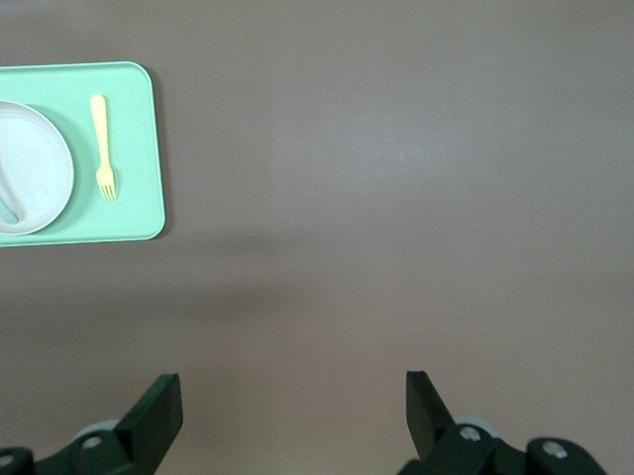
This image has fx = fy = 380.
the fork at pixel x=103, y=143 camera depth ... 57.8cm
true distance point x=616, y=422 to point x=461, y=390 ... 27.4cm
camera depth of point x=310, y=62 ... 56.7cm
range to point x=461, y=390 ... 63.9cm
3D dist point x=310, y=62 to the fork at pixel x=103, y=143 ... 33.6cm
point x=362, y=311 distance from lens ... 62.0cm
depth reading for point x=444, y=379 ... 63.7cm
